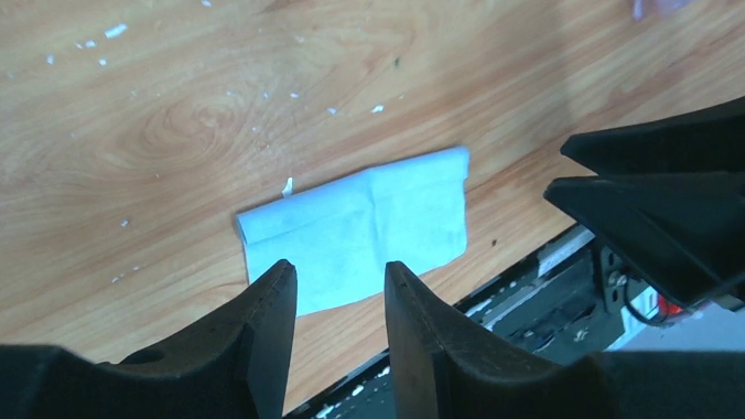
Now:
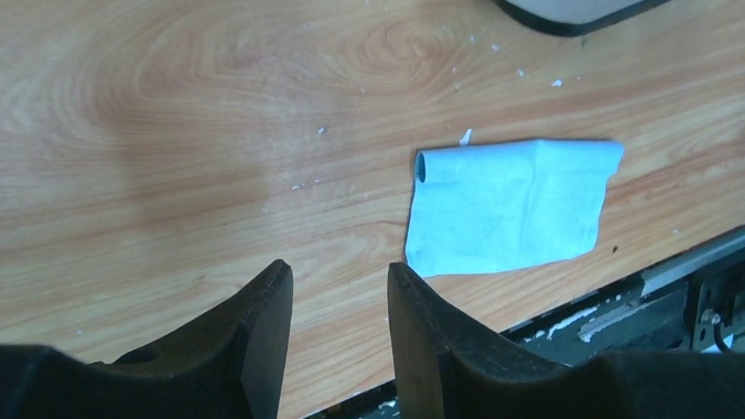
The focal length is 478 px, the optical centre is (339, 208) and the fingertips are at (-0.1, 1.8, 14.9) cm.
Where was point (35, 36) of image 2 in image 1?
out of view
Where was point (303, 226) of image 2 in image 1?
[135, 311]
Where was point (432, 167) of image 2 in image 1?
[252, 227]
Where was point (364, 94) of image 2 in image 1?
[160, 178]
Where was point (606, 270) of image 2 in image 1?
[491, 264]
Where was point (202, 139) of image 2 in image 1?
out of view
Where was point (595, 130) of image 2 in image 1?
[437, 140]
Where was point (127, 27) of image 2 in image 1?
out of view
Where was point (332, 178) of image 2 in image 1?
[151, 261]
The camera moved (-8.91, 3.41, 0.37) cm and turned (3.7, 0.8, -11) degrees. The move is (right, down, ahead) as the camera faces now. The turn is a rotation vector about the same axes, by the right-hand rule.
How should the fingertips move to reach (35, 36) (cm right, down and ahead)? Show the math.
Same point in image 1: out of view, so can't triangulate
Estimated depth ≈ 15.1 cm
Right of the camera = (x - centre x) * depth / focal length = (35 - 339) * 15.1 / 478 = -9.6 cm
Down from the camera = (y - centre y) * depth / focal length = (36 - 208) * 15.1 / 478 = -5.4 cm
Offset = (right, down, depth) - fingertips = (-9.6, -5.4, 15.1) - (-0.1, 1.8, 14.9) = (-9.5, -7.2, 0.2) cm
Between the fingers? no
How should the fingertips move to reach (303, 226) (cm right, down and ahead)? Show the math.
Same point in image 1: (135, 311)
Lens distortion: small
Without the rotation = (135, 311) rotated by (-3.7, -0.8, 11) degrees = (105, 302)
Shift in x = 105 - 303 = -198 px
Pixels from centre = 105 - 339 = -234 px
Depth = (focal length * move right - pixels from centre * move ahead) / shift = (478 * (-8.91) - (-234) * 0.37) / (-198) = (-4258.98 - (-86.58)) / (-198) = -4172.4 / (-198) = 21.1 cm
Right of the camera = (x - centre x) * depth / focal length = (303 - 339) * 21.1 / 478 = -1.6 cm
Down from the camera = (y - centre y) * depth / focal length = (226 - 208) * 21.1 / 478 = 0.8 cm
Offset = (right, down, depth) - fingertips = (-1.6, 0.8, 21.1) - (-0.1, 1.8, 14.9) = (-1.5, -1.0, 6.2) cm
Between the fingers? no
